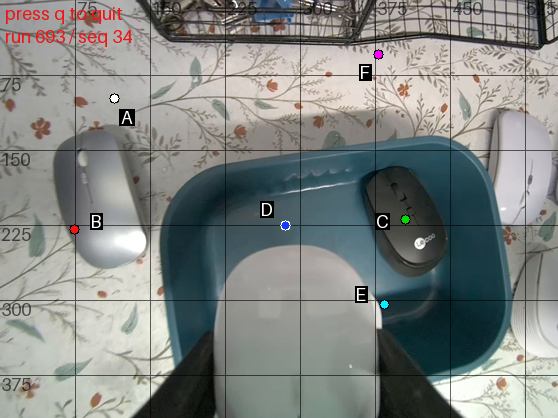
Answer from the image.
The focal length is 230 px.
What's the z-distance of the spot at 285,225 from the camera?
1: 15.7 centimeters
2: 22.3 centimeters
2
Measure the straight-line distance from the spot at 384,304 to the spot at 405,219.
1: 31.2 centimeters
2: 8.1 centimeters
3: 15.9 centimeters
2
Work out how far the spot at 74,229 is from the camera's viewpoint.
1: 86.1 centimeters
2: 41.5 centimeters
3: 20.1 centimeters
3
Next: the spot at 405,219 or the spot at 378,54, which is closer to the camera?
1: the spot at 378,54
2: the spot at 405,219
2
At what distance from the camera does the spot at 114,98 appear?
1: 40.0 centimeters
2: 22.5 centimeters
2
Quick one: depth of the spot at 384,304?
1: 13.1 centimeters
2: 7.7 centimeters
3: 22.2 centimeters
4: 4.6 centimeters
3
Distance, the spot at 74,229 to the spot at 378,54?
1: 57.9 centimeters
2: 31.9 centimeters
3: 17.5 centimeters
2
